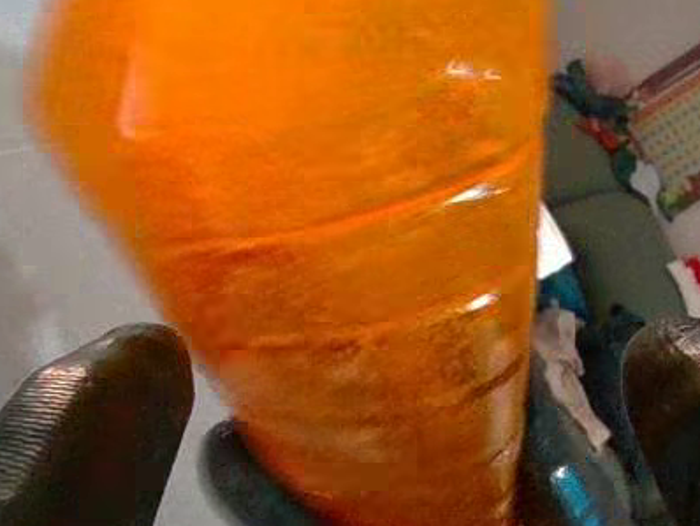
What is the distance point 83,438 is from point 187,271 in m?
0.023

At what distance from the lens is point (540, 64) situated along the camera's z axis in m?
0.082

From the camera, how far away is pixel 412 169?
0.077m

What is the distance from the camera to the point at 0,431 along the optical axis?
0.221 ft

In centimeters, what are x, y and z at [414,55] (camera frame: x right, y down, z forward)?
(0.6, -2.1, 7.3)

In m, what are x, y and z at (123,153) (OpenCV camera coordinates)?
(-0.024, -0.011, 0.076)

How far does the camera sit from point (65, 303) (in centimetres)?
24.9

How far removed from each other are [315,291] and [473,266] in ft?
0.064

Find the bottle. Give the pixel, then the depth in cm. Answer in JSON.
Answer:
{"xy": [326, 236], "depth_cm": 7.8}

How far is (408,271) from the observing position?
0.270ft

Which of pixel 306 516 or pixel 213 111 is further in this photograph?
pixel 306 516

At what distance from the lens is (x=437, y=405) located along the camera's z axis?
0.318ft

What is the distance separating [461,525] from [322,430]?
4.0cm

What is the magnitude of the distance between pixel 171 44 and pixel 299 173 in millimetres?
17

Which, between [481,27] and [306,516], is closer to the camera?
[481,27]

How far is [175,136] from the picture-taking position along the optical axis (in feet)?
0.240

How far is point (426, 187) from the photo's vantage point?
78 millimetres
